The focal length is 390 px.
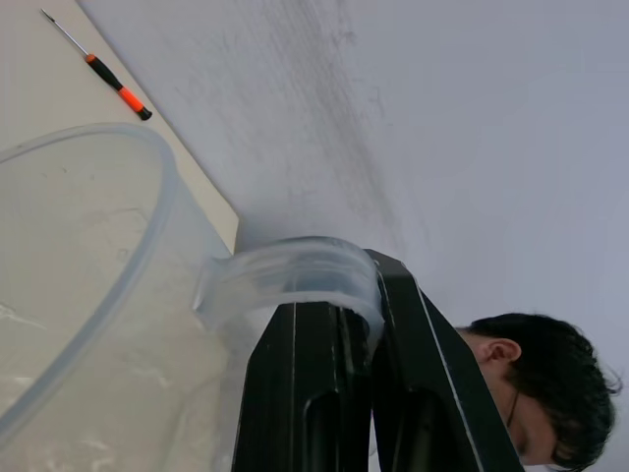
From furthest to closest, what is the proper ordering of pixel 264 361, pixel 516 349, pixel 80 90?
pixel 516 349 > pixel 80 90 > pixel 264 361

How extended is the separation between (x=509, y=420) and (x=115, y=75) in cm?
70.6

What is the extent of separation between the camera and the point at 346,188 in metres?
0.699

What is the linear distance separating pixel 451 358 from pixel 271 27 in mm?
547

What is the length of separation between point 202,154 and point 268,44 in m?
0.216

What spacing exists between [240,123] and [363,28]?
0.238 meters

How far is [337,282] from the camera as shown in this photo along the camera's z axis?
0.070 metres

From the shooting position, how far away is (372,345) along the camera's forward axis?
68 millimetres

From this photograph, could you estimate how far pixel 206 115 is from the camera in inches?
23.96

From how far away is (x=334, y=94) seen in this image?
57.1 centimetres

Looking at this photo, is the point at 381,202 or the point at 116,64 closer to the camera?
the point at 116,64

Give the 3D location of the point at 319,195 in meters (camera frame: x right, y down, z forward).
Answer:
(0.011, -0.071, 0.721)

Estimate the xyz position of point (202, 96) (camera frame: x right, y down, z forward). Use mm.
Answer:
(-170, -209, 589)

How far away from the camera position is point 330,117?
0.598m

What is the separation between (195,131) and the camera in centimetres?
62.3

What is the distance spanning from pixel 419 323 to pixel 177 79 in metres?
0.600

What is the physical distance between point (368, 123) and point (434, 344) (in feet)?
1.880

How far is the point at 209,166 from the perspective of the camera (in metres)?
0.668

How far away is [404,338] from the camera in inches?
2.46

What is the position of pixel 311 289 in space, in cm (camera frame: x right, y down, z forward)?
(-0.1, 1.0, 6.9)

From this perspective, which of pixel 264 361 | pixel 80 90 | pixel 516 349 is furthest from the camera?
pixel 516 349

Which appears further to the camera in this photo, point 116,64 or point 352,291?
point 116,64

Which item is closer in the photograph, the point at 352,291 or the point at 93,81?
the point at 352,291
